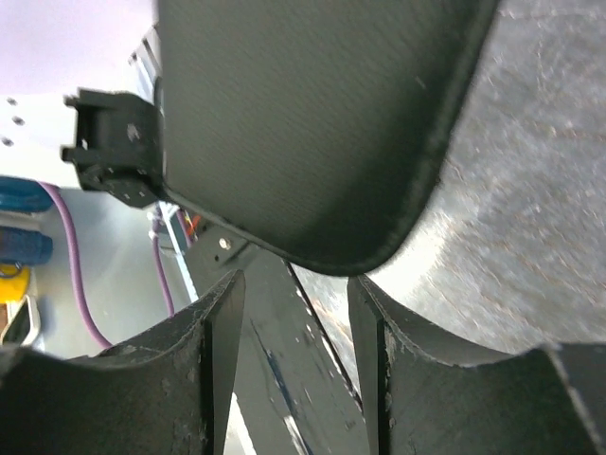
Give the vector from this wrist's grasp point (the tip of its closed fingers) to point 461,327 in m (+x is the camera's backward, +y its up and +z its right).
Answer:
(-0.104, -0.047, 0.112)

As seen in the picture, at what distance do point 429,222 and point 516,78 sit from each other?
0.384ft

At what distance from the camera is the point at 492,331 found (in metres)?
0.24

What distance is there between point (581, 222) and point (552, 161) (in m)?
0.04

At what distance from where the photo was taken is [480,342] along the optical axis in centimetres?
24.5

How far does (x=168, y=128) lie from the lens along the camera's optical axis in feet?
0.40

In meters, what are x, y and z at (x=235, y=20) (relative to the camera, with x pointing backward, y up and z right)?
(-0.091, 0.051, -0.016)

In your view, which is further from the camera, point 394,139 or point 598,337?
point 598,337

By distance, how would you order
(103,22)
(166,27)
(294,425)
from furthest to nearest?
(103,22)
(294,425)
(166,27)

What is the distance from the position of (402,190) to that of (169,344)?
0.06 meters

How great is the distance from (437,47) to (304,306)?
279mm

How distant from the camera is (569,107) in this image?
23.8 centimetres

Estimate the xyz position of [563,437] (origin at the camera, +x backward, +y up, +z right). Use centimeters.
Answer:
(-3.4, -1.9, 2.5)

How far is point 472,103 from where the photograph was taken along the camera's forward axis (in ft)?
0.90

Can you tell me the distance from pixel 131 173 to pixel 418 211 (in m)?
0.29

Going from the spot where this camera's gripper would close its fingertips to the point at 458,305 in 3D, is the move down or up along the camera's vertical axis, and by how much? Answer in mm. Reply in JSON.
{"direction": "down", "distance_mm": 33}

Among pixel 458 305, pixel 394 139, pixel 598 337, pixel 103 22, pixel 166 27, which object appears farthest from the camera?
pixel 103 22

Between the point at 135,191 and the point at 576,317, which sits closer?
the point at 576,317

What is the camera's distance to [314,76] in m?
0.08

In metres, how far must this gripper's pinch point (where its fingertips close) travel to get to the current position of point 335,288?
0.17

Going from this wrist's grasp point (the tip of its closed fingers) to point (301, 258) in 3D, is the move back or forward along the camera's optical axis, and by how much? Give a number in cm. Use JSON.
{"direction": "back", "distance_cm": 3.7}

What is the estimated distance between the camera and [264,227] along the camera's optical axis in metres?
0.11

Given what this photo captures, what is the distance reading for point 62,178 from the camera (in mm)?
305

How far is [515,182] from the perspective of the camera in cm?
24.9

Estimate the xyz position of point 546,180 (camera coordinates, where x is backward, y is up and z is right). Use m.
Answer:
(-0.238, 0.031, 0.160)

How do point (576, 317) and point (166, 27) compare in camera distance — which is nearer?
point (166, 27)

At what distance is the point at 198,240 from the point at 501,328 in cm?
30.6
